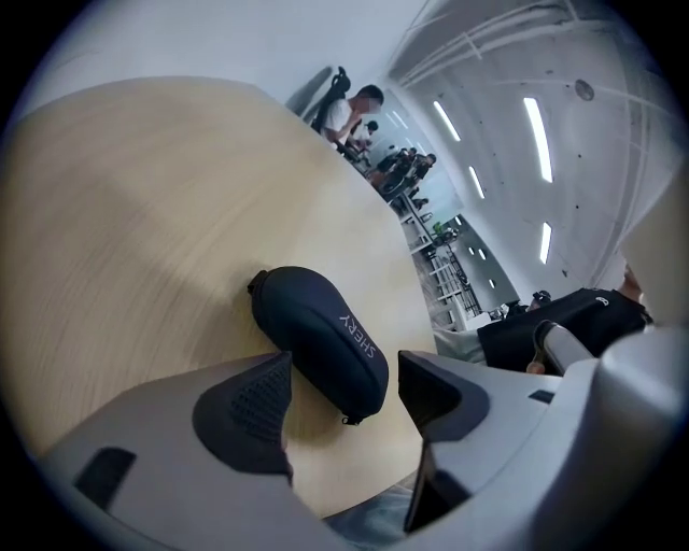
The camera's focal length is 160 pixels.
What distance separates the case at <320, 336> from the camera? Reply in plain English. The case at <320, 336> is at a depth of 11.0 cm.
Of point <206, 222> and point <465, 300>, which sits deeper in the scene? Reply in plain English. Comparing how far point <206, 222> and point <465, 300> are from the camera, the farther is point <465, 300>.
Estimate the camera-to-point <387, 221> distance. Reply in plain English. The distance between the lens and point <387, 221> is 63.8 cm.
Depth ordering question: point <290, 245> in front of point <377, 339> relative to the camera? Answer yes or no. yes
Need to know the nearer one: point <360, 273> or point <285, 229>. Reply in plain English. Between point <360, 273> and point <285, 229>, the lens is nearest to point <285, 229>.
